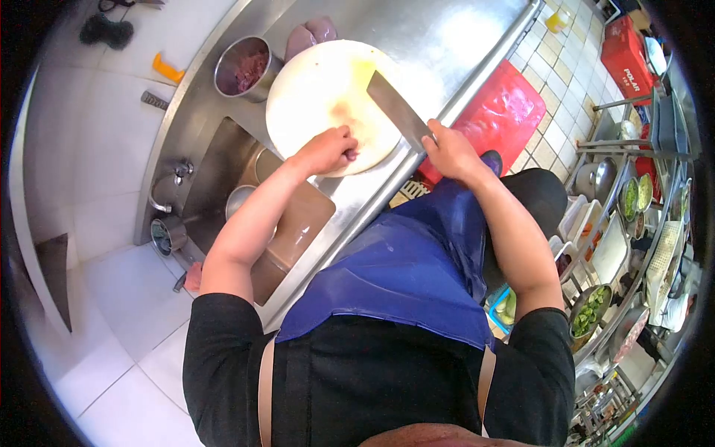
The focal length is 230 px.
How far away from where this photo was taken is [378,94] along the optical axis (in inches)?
17.59

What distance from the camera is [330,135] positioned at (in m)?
0.465

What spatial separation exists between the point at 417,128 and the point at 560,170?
1.565 meters

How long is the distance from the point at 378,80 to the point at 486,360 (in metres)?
0.490

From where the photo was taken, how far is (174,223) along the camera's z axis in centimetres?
71.0

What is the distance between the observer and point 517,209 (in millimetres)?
299

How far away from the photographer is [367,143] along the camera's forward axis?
0.526m

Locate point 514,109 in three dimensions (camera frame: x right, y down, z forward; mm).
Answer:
(655, -425, 727)

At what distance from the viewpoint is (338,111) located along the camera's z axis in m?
0.519

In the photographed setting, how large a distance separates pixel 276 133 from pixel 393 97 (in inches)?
12.21

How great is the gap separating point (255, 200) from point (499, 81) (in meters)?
0.982

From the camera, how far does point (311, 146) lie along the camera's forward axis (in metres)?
0.441

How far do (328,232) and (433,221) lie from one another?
1.016ft

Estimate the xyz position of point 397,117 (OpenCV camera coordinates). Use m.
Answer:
(0.082, -0.198, 0.452)

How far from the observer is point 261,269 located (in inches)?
36.38

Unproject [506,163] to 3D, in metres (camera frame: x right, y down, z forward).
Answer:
(0.595, -0.193, 0.769)

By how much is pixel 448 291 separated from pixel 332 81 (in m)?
0.513

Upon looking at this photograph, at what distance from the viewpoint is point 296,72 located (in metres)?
0.495
